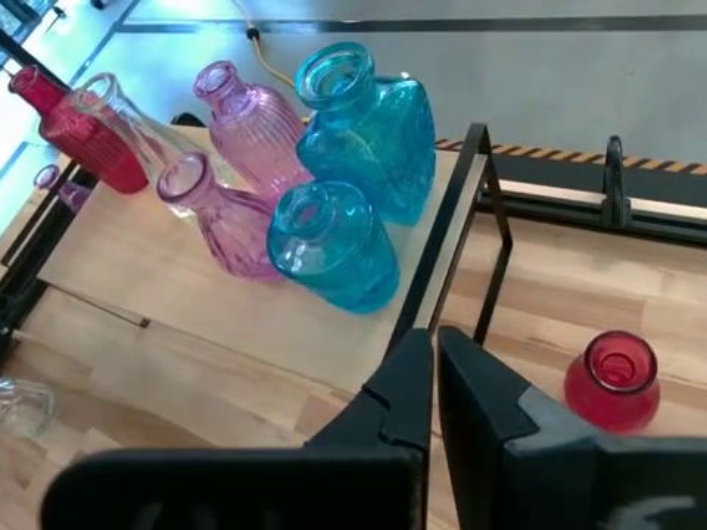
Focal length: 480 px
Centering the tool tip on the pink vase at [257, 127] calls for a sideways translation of 0.10 metres left.
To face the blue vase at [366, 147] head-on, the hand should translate 0.02 metres left and 0.02 metres up.
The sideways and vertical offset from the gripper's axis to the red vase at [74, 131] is 0.28 metres left and 0.02 metres up.
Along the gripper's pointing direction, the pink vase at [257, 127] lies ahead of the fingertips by 0.23 metres.
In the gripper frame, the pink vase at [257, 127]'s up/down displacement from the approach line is 0.03 metres up.
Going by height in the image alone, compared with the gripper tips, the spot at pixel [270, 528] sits lower.
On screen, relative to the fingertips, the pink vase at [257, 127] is higher.
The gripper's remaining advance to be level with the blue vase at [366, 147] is 0.18 metres.
